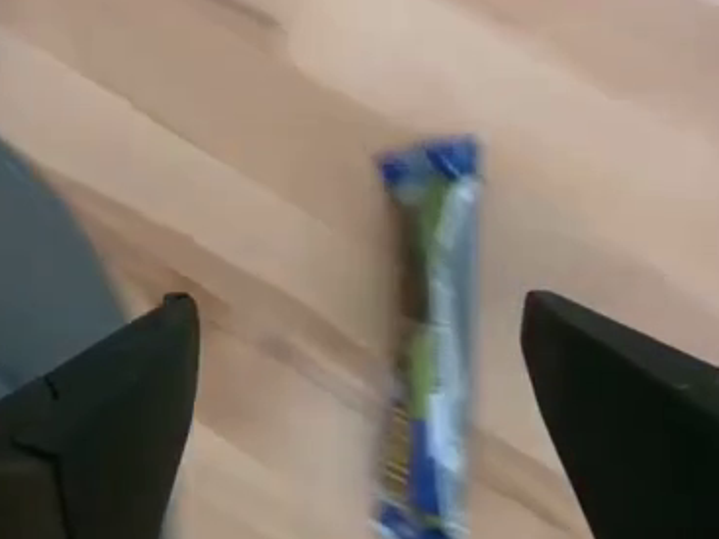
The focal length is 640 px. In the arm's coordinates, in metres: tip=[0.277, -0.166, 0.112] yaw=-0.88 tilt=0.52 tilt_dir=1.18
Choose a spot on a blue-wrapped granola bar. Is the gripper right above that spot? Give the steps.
Blue-wrapped granola bar: pixel (424, 349)
Going straight down, the gripper lands at: (425, 304)
Gap right in the picture ~ -0.001 m
Gap up in the picture ~ -0.014 m
Picture right, in the arm's axes = (cos(yaw), sin(yaw)) = (cos(-0.88), sin(-0.88)) = (0.637, -0.771)
Picture up, in the arm's axes = (-sin(yaw), cos(yaw)) = (0.771, 0.637)
Move = gap right * picture right + gap up * picture up = -0.001 * (0.637, -0.771) + (-0.014) * (0.771, 0.637) = (-0.011, -0.008) m
Goal = tip + move = (0.277, -0.166) + (-0.011, -0.008) = (0.266, -0.174) m
Length of the move = sqrt((-0.011)**2 + (-0.008)**2) = 0.014 m
Lined up (within 0.02 m)? 0.014 < 0.02, so yes
